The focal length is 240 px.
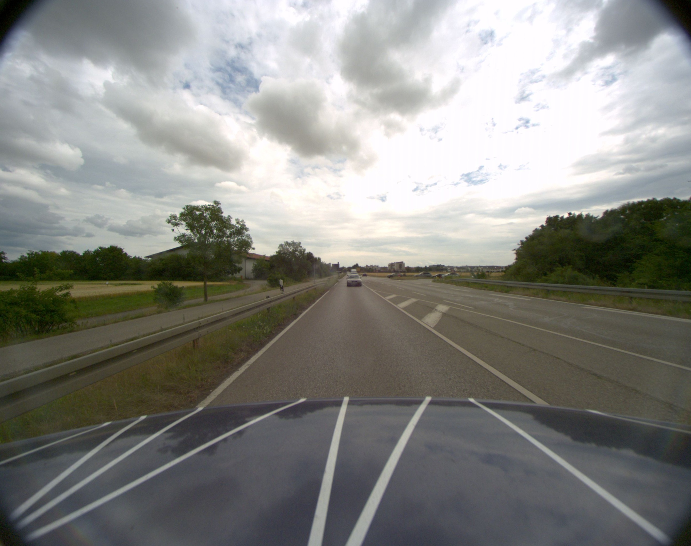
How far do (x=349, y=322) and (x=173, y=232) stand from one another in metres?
13.5

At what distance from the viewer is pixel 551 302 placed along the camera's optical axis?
1150cm

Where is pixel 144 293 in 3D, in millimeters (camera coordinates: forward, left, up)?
(25489, 21252, -1817)

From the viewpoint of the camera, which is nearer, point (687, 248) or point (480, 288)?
point (687, 248)

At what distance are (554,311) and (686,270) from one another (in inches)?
347

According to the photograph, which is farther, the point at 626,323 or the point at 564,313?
the point at 564,313

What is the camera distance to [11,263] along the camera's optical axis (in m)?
52.5

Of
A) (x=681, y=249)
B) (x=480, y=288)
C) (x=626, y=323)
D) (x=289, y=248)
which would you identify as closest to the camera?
(x=626, y=323)

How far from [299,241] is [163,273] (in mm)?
30282

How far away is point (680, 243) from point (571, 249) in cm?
775

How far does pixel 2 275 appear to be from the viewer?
52.0 m

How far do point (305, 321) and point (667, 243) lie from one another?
62.8 feet

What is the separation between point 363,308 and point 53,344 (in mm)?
9988

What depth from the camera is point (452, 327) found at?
23.2ft

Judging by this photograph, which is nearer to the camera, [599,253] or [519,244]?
[599,253]

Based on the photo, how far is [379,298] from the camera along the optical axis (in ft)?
50.6

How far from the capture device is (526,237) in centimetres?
3313

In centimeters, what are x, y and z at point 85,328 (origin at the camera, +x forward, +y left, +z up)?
(881, 949, -192)

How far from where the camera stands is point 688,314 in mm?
7020

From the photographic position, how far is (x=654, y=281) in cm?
1189

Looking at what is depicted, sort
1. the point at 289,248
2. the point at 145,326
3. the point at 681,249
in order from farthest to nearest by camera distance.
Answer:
the point at 289,248
the point at 681,249
the point at 145,326

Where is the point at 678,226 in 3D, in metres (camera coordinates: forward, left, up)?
(11.71, -16.02, 2.37)

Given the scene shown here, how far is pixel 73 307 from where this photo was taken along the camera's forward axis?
8527 mm
